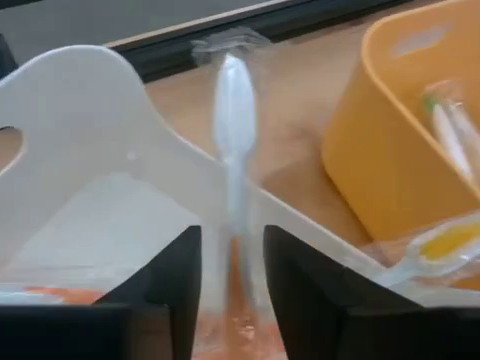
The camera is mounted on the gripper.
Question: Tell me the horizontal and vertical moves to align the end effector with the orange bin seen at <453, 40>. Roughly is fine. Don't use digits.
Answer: right by thirteen centimetres, up by seven centimetres

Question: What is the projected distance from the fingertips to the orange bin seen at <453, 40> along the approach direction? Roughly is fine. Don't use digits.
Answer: eleven centimetres

